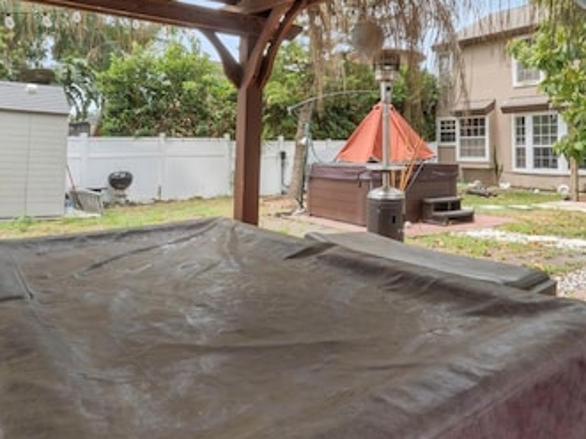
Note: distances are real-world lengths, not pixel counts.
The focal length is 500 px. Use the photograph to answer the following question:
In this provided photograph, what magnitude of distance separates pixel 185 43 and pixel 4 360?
14611 mm

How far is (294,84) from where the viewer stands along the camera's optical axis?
12.8 metres

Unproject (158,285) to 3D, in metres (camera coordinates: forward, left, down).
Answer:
(2.14, 0.52, 0.25)

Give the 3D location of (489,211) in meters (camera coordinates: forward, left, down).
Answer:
(9.62, -3.94, -0.17)

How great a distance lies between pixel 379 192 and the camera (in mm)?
4307

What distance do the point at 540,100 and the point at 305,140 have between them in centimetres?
616

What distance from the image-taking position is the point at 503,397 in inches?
39.6

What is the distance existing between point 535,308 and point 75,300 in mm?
1555

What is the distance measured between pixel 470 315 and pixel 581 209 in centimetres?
939

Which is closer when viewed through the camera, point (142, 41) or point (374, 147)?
point (374, 147)

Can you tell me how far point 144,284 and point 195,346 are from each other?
0.77m

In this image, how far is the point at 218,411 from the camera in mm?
1098

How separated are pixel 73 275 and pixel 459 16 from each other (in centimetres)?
298

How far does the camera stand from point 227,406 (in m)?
1.12

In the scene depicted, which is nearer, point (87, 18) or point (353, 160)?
point (353, 160)

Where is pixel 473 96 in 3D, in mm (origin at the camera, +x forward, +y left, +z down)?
(14040, -5384, -3659)

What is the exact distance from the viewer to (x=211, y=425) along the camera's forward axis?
41.0 inches

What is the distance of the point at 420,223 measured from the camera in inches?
339

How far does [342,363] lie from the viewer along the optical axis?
1270 millimetres

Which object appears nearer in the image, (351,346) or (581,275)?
(351,346)

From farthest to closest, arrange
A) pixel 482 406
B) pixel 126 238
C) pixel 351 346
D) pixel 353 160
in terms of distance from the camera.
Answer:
pixel 353 160 > pixel 126 238 > pixel 351 346 > pixel 482 406

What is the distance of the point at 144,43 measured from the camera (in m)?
13.6

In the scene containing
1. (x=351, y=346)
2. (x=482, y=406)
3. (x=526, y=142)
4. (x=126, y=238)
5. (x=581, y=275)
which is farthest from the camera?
(x=526, y=142)
